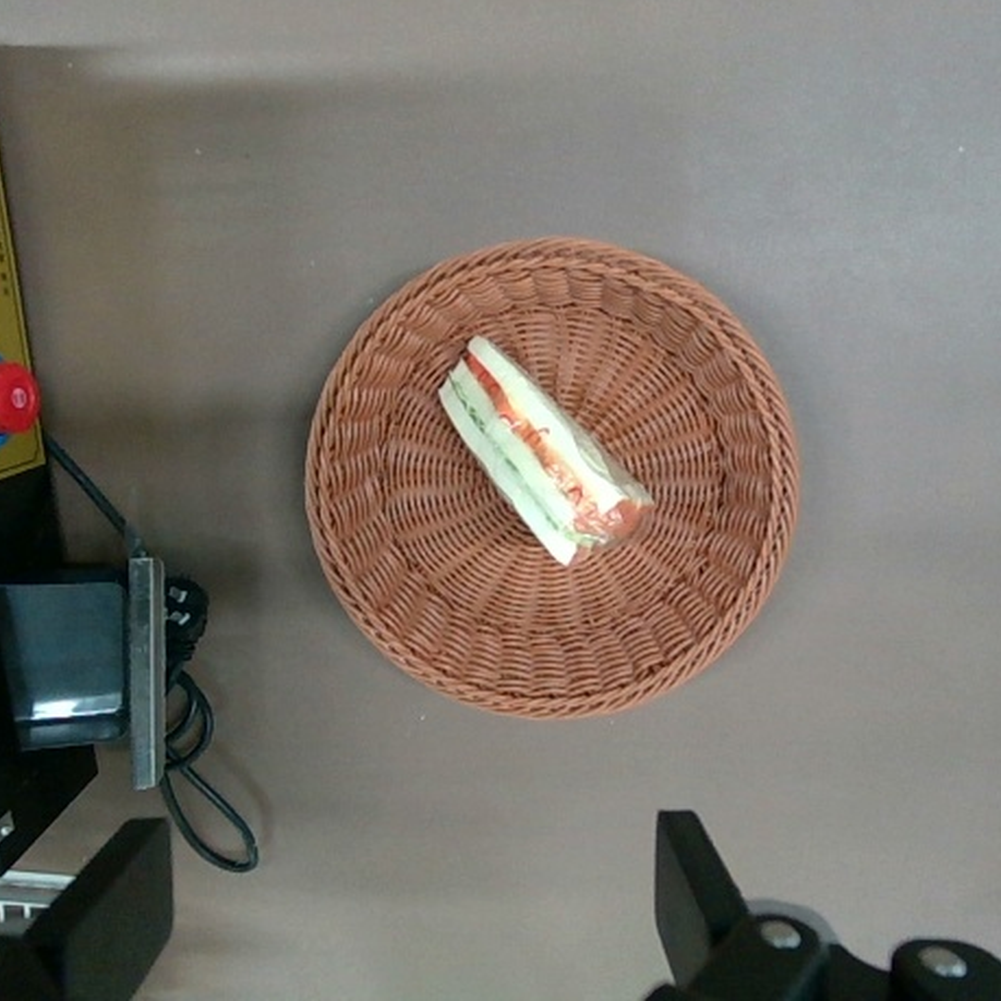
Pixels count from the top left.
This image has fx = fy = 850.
How much is the width of the reddish-brown wicker basket? No need to be exact. Reply in plain English. About 29 centimetres across.
Q: distance between the red button located at [3, 389] and the reddish-brown wicker basket located at [435, 565]? No need to be exact. Reply in plain English. 27 centimetres
